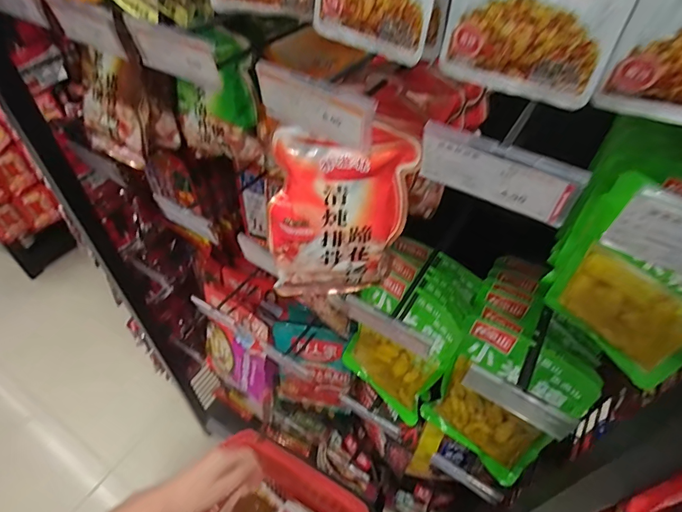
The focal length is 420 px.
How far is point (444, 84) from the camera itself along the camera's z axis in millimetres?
468

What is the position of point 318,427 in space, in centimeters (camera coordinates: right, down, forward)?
(-5.9, 44.1, 107.5)

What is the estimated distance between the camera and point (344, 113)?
0.305 m

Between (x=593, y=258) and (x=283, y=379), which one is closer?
(x=593, y=258)

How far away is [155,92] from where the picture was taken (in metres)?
0.609

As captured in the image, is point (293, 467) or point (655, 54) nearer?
point (655, 54)

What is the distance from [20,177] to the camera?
1.607 m

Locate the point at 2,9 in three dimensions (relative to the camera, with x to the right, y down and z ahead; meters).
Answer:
(-0.403, -0.293, 0.496)

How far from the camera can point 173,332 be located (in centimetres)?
109.5

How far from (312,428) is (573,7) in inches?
40.95

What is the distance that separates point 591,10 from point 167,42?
1.083 ft

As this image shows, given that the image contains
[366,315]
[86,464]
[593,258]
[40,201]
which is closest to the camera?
[593,258]

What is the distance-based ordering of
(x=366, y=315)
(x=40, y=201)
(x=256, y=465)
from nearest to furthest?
(x=366, y=315) < (x=256, y=465) < (x=40, y=201)

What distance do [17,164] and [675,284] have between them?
197.7 centimetres

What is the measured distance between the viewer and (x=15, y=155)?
1.547 meters

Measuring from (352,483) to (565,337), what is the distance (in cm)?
72.1

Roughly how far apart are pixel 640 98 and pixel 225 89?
45.4 cm

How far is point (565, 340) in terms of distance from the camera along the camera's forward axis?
0.500m

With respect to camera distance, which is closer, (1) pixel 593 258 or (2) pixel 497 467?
(1) pixel 593 258

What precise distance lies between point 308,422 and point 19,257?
1681 millimetres

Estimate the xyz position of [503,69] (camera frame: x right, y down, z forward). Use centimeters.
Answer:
(12.0, -13.8, 30.8)

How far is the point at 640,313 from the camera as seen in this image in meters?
0.332

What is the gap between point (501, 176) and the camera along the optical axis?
0.867 ft
